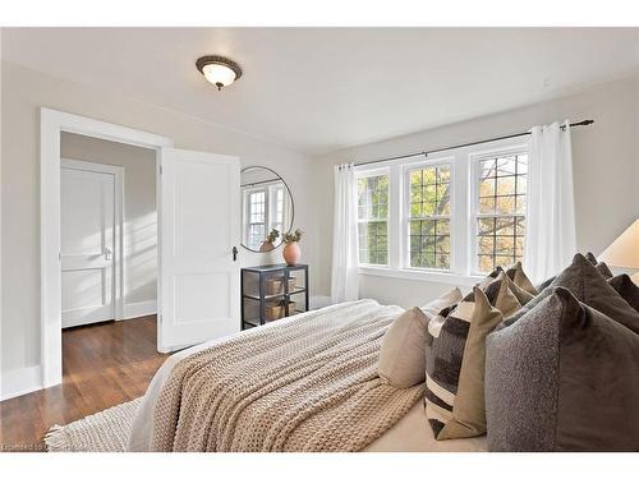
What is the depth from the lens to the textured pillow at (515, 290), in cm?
121.0
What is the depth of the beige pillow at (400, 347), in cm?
121.6
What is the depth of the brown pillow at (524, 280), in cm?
143.9
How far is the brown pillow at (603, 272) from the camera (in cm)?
130.1
